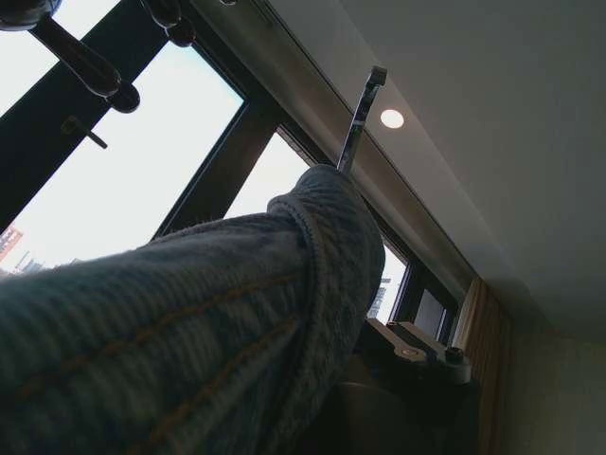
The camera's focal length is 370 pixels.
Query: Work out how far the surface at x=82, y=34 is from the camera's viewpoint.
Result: 1.115 metres, roughly.
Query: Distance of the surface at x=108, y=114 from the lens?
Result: It's about 1.162 metres away.
